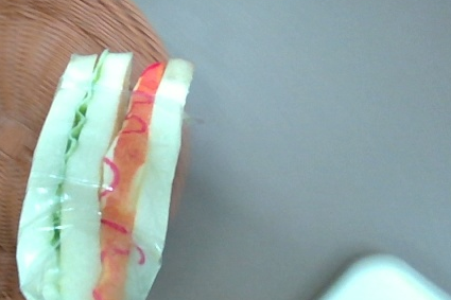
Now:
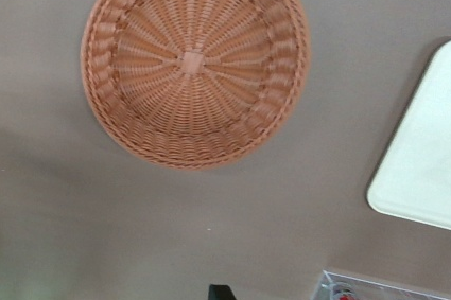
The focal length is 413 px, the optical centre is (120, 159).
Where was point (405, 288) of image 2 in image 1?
out of view
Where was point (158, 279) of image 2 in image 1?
out of view
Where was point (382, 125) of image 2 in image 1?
out of view
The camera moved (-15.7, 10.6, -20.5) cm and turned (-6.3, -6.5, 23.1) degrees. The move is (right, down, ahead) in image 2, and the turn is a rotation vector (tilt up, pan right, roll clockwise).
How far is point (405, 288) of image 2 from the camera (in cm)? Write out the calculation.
Same point in image 1: out of view, so can't triangulate
Estimated depth ≈ 67.7 cm
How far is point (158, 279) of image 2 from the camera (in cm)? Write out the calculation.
Same point in image 1: out of view, so can't triangulate
Estimated depth ≈ 71.5 cm
